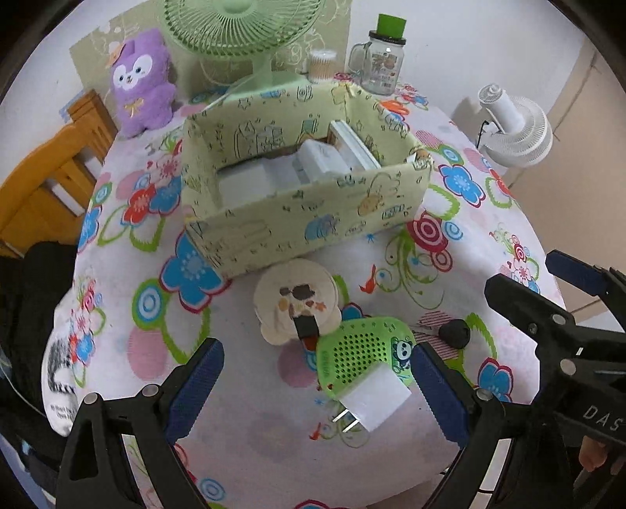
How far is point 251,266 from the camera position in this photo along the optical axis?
0.674 feet

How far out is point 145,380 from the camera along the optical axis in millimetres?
177

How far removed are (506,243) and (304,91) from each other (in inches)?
12.74

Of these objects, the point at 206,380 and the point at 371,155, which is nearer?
the point at 206,380

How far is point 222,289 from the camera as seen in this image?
8.57 inches

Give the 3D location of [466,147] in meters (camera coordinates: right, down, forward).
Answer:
(0.277, -0.231, 0.333)

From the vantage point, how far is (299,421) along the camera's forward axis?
0.177 metres

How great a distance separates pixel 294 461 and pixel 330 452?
3.3cm

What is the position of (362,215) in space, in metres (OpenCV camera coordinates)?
(0.039, -0.047, 0.192)

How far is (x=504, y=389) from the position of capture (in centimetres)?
18.5

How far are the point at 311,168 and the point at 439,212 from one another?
0.166m

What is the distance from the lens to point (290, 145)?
0.261 metres

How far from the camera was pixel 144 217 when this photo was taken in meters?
0.247

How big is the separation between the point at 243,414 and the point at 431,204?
31.0 cm

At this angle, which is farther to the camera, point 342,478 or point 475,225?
point 475,225

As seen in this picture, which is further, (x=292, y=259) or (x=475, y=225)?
(x=475, y=225)

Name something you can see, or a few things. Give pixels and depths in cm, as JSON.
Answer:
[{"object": "white plug", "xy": [375, 403], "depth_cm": 15.6}, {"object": "yellow-green patterned box", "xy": [313, 227], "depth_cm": 18.4}, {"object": "panda", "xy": [360, 352], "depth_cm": 19.4}, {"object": "round cream disc", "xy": [294, 294], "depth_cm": 20.7}]

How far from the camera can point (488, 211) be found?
275 mm
